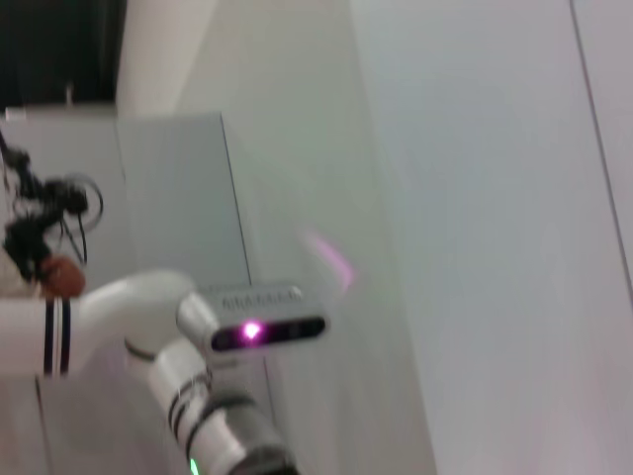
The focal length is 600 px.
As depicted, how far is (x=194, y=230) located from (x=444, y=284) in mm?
1075

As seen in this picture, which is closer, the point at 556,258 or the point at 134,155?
the point at 556,258

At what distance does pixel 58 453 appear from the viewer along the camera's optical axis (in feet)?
4.733

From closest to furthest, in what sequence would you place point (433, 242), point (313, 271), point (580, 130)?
point (580, 130), point (433, 242), point (313, 271)

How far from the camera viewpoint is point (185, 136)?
1.805 meters

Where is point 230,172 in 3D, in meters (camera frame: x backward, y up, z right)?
(-1.816, 0.201, -0.280)

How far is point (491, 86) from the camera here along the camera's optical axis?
663 mm

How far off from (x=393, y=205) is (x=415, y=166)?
0.081 metres

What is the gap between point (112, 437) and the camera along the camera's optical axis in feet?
4.891

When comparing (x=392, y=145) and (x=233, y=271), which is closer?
(x=392, y=145)

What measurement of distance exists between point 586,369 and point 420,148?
1.138 ft

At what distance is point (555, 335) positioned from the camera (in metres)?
0.634

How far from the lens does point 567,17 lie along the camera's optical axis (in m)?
0.558

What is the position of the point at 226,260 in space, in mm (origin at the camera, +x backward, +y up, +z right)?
(-1734, -63, -279)

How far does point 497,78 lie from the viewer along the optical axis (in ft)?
2.135

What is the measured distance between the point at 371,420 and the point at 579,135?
725 millimetres

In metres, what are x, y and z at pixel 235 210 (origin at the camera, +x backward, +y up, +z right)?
(-1.788, 0.086, -0.261)

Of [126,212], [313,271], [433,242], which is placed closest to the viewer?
[433,242]

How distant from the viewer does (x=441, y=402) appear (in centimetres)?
82.0

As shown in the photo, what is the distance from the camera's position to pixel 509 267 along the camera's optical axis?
0.683 meters

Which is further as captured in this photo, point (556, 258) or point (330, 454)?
point (330, 454)

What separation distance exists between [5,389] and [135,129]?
2.602 ft

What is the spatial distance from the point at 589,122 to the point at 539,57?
0.090 metres
